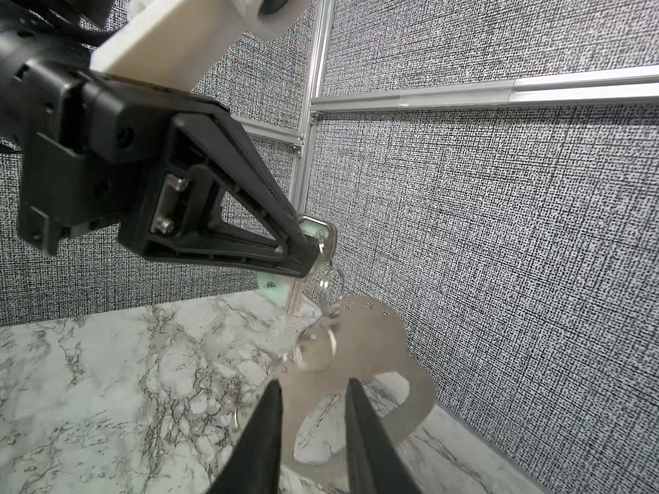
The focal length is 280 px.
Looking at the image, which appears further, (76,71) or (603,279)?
(603,279)

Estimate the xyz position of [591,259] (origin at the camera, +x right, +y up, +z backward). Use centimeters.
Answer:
(33.4, -1.5, -37.4)

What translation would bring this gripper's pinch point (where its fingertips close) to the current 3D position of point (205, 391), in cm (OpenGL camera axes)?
(-17.8, -15.2, -31.2)

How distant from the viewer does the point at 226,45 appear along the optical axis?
0.123m

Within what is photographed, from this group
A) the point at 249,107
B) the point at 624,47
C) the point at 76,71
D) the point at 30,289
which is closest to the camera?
the point at 76,71

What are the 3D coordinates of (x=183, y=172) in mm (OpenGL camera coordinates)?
(-59, 29, -108)

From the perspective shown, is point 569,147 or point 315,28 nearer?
point 569,147

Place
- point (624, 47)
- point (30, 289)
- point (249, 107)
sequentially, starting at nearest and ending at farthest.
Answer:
point (624, 47) → point (30, 289) → point (249, 107)

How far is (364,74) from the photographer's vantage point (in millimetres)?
626

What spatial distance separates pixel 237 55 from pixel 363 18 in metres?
0.298

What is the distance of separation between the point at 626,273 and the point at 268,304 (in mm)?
610

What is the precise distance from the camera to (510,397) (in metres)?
0.444

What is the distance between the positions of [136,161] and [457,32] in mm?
568

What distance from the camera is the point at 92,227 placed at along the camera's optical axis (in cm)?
10.7

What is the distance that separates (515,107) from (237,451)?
1.650 feet

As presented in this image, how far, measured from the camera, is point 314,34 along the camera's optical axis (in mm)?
701

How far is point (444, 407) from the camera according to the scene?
20.03 inches

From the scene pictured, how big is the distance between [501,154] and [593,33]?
156 mm

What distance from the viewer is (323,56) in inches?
28.24

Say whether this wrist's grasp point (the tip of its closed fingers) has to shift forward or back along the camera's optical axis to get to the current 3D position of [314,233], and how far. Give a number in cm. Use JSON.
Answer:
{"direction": "forward", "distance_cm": 3.6}

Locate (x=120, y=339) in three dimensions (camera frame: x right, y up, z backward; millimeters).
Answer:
(-364, -150, -466)

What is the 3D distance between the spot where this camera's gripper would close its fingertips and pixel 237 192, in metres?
0.080

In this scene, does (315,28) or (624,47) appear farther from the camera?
(315,28)

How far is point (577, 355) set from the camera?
389 millimetres

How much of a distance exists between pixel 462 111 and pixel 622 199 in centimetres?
24.1

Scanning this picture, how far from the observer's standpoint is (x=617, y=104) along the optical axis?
1.133 feet

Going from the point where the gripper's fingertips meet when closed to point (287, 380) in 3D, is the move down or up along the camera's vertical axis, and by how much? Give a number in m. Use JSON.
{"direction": "down", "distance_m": 0.025}
